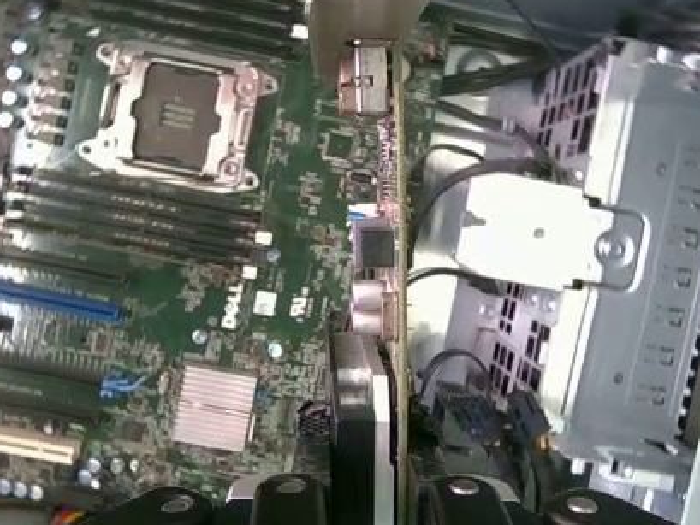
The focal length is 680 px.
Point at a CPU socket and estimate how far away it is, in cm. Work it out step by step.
Location: (177, 115)
Edges: (102, 102), (250, 131)
Size in the image = sqrt((250 - 102)^2 + (131 - 102)^2) = 151 px
Real size: about 8.4 cm
Depth = focal length * real size / size in the image = 680 * 8.4 / 151 = 37.8 cm
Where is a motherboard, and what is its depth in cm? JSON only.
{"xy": [132, 183], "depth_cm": 37.9}
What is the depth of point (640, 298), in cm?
31.4
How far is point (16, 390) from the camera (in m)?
0.382
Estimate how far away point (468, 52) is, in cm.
40.1
